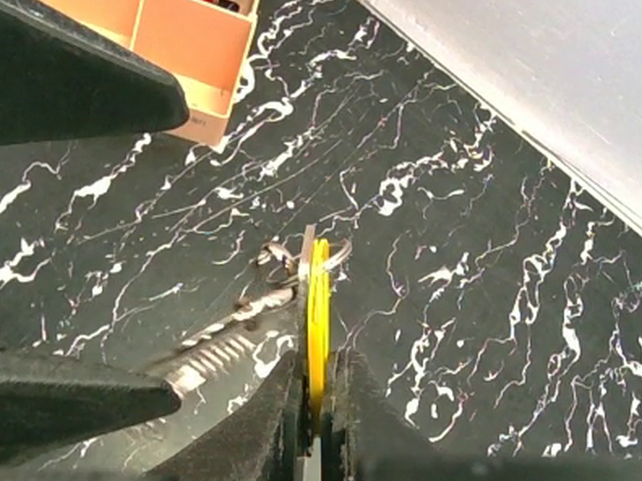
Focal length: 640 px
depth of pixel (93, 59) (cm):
15.8
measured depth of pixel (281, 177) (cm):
56.1
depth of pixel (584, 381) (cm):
56.6
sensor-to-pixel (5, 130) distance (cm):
17.2
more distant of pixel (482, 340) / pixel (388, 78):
pixel (388, 78)
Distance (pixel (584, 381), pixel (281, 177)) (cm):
33.1
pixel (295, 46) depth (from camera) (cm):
63.5
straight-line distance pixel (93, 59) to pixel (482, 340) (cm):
45.8
